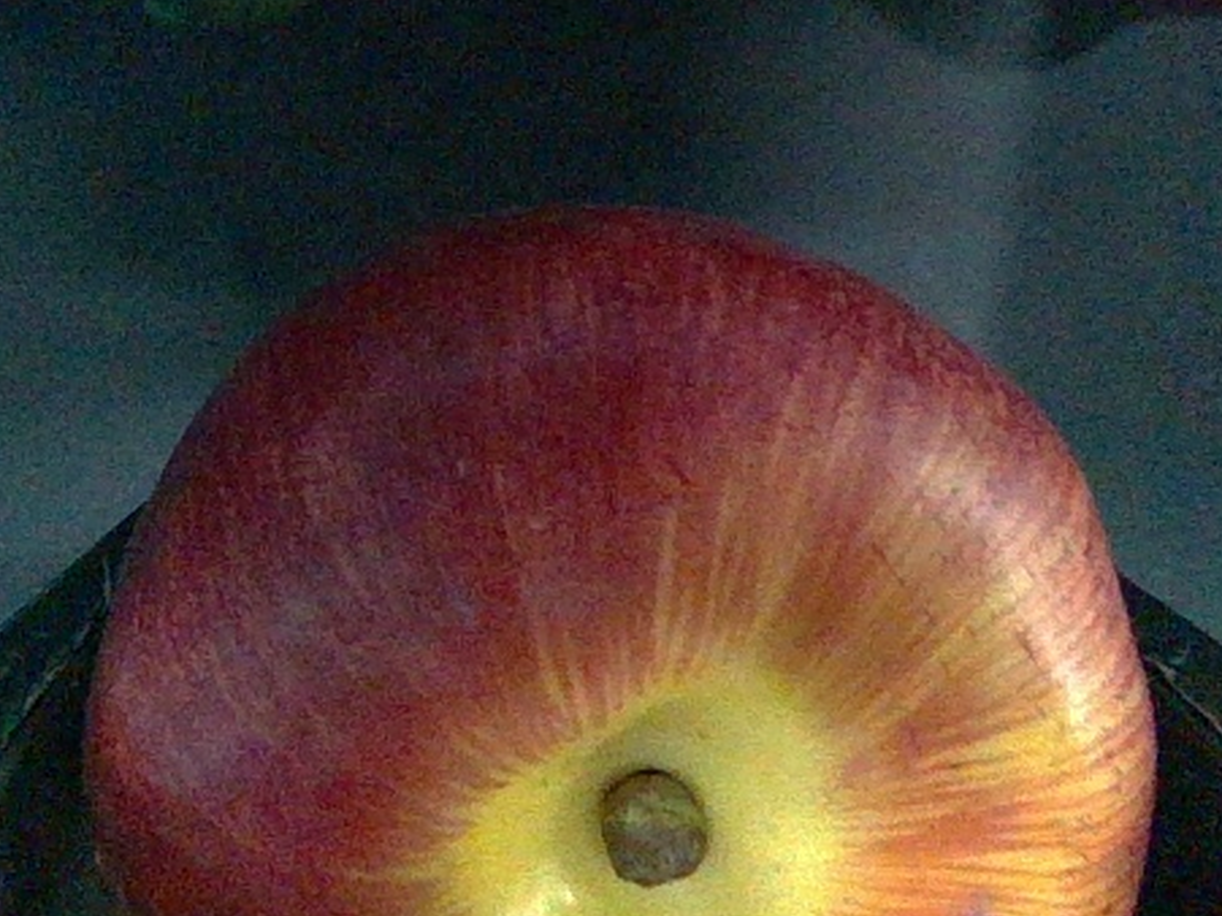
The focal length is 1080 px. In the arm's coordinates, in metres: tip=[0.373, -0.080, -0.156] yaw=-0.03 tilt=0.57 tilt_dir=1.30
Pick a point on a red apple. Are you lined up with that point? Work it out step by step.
Red apple: pixel (578, 510)
Where the gripper would land: (581, 547)
Error right in the image ≈ -0.009 m
Error up in the image ≈ 0.010 m
Image right, in the arm's axes = (cos(yaw), sin(yaw)) = (cos(-0.03), sin(-0.03)) = (1.000, -0.030)
Image up, in the arm's axes = (-sin(yaw), cos(yaw)) = (0.030, 1.000)
Move = error right × image right + error up × image up = -0.009 × (1.000, -0.030) + 0.010 × (0.030, 1.000) = (-0.009, 0.010) m
New position = tip + move = (0.373, -0.080) + (-0.009, 0.010) = (0.364, -0.070) m
Distance to move = √((-0.009)² + 0.010²) = 0.013 m
Lined up (within 0.02 m)? 0.013 < 0.02, so yes
